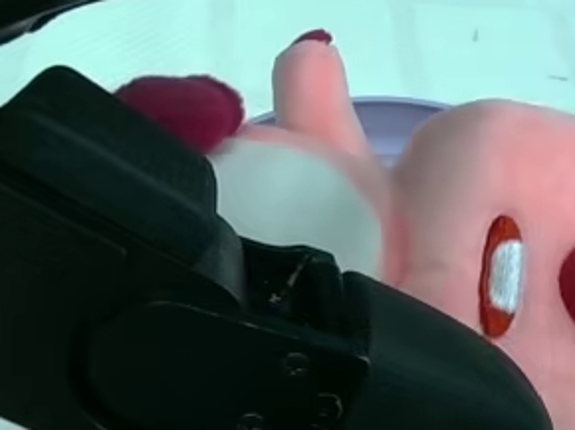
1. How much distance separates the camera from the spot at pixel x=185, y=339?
9.1 cm from the camera.
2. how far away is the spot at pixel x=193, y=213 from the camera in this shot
Estimated at 9.5 cm.
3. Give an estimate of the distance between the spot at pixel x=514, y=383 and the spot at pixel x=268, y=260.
Somewhere around 3.8 cm.
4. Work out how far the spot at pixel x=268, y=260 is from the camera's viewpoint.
I'd say 10.7 cm.
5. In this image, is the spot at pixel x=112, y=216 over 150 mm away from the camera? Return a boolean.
false
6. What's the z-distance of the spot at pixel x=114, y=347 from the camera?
Around 9.1 cm.
